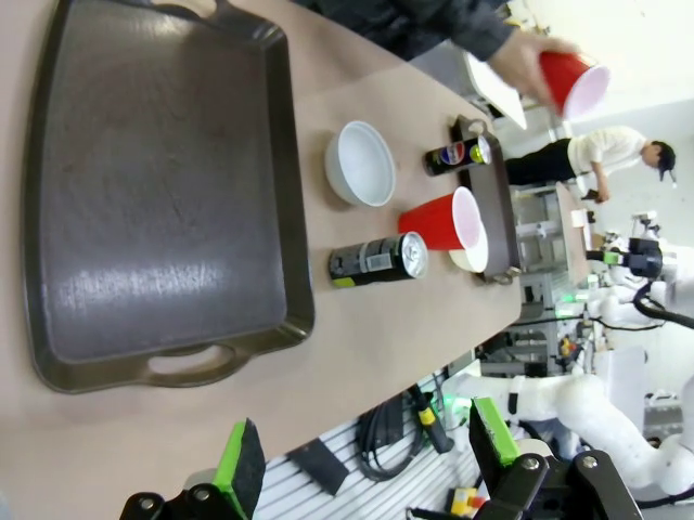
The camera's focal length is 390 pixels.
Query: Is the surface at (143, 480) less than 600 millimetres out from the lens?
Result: yes
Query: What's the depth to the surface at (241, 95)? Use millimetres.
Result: It's roughly 408 millimetres from the lens.
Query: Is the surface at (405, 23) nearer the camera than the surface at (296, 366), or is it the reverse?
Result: The surface at (296, 366), I think.
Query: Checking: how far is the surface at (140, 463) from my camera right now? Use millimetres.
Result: 286 millimetres from the camera.
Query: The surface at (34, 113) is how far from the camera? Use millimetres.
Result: Around 229 millimetres.
